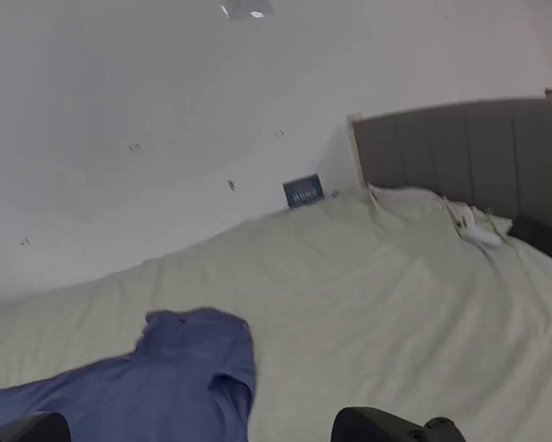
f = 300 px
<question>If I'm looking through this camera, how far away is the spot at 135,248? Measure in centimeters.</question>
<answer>Approx. 121.5 centimeters.</answer>
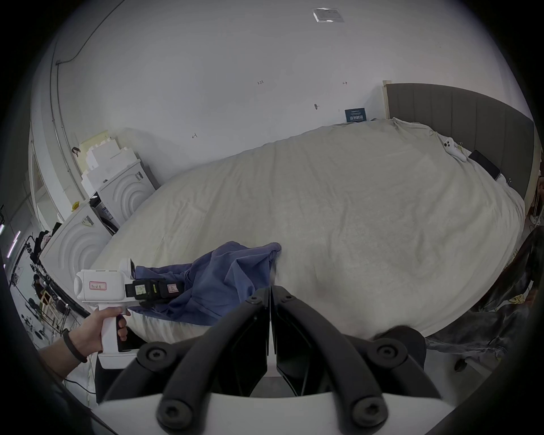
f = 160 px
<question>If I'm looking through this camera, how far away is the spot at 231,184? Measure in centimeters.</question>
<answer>Approx. 62.8 centimeters.</answer>
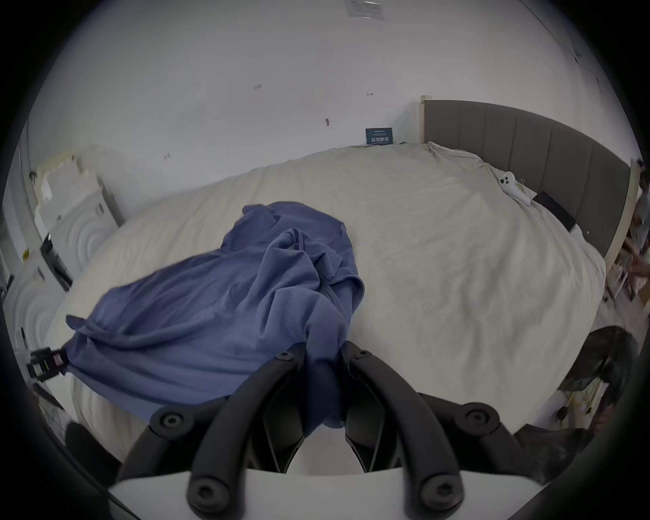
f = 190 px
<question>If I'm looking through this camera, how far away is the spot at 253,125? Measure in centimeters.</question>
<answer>Approx. 84.2 centimeters.</answer>
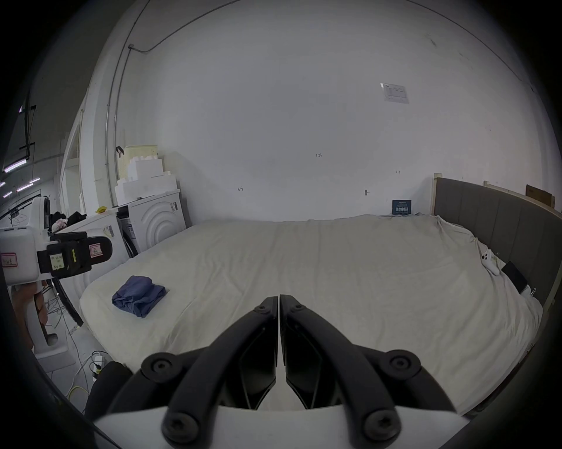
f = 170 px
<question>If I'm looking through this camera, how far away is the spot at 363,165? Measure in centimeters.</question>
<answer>Approx. 107.3 centimeters.</answer>
